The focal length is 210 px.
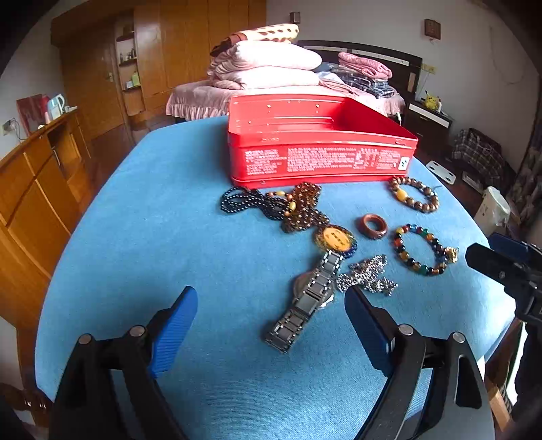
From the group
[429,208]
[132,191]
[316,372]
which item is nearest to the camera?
[316,372]

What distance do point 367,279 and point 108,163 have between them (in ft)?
7.68

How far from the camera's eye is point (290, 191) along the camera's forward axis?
0.23 metres

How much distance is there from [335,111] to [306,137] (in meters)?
0.27

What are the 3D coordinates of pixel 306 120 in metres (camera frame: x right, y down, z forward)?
(0.074, -0.230, 0.388)

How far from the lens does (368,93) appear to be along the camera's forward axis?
1.30 m

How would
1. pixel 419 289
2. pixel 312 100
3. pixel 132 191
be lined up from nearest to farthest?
pixel 419 289, pixel 132 191, pixel 312 100

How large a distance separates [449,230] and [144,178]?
0.42 m

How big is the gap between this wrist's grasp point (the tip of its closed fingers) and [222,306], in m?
0.04

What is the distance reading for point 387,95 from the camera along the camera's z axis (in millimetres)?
1337

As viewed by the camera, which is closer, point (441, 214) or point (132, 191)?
point (441, 214)

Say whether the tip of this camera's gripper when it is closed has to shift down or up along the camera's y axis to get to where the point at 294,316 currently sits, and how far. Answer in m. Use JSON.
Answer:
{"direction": "down", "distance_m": 0.023}

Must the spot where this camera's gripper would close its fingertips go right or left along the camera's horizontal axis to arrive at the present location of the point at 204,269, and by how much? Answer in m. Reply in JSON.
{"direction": "left", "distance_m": 0.053}

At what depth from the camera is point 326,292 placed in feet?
0.46

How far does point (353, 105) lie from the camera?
0.34m

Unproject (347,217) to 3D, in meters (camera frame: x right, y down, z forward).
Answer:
(0.077, -0.013, 0.200)

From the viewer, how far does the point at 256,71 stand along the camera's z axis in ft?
3.03

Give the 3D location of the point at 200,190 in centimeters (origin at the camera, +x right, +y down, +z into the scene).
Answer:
(-8.4, -4.7, 23.4)

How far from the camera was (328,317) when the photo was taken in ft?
0.43

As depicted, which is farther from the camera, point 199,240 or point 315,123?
point 315,123

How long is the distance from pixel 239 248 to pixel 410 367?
15.1 cm

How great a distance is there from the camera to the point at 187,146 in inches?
12.82

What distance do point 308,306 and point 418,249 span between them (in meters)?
0.13

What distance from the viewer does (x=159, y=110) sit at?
97.77 inches

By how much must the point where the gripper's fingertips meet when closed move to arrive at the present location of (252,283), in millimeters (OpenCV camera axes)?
(-14, 5, 22)

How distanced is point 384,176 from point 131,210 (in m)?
0.33

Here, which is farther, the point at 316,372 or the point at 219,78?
the point at 219,78
